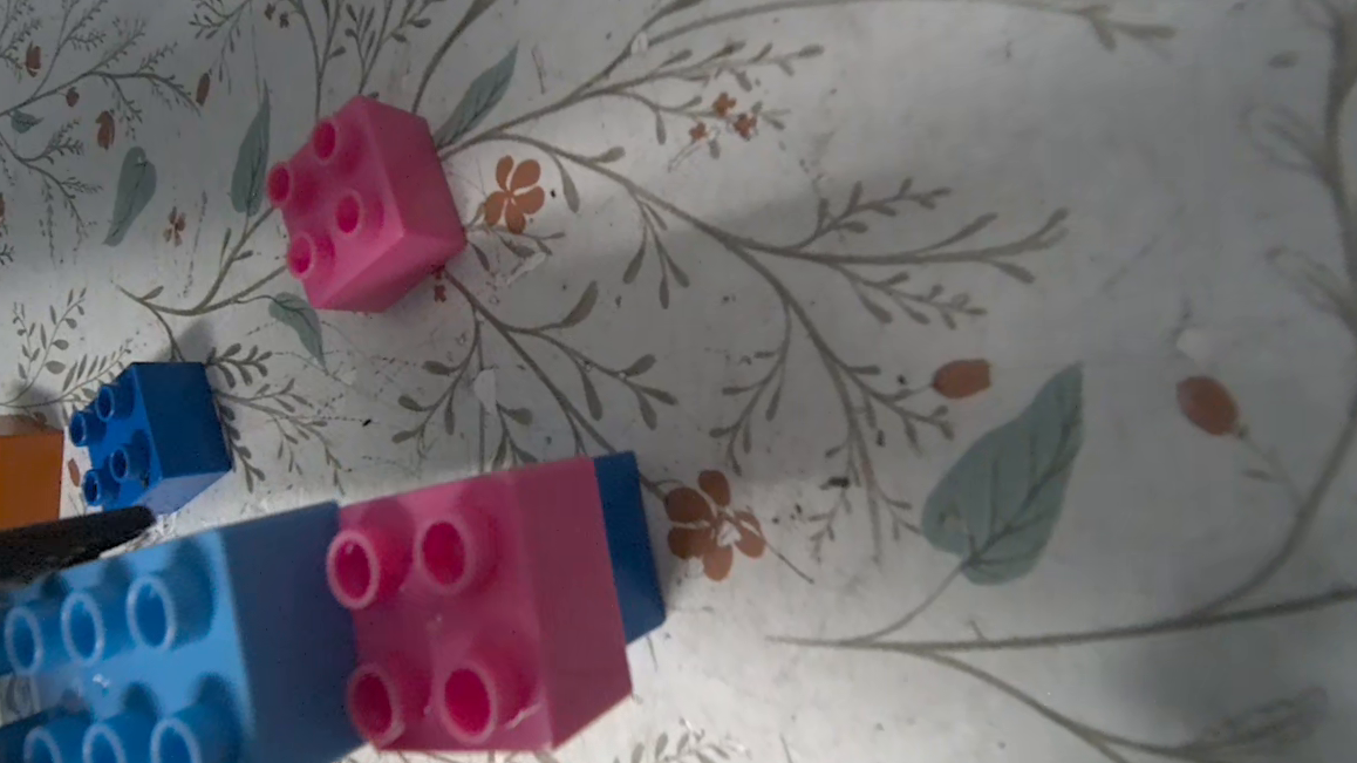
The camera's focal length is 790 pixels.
Query: Which side of the frame should the arm head for if it wants to avoid the pink brick at pixel (360, 193): right or left?
Result: Right
Query: To swap the dark blue lego brick at pixel (149, 428) and the pink brick at pixel (360, 193), which way should someone at the camera slide the dark blue lego brick at pixel (149, 428), left or right?
Result: Right
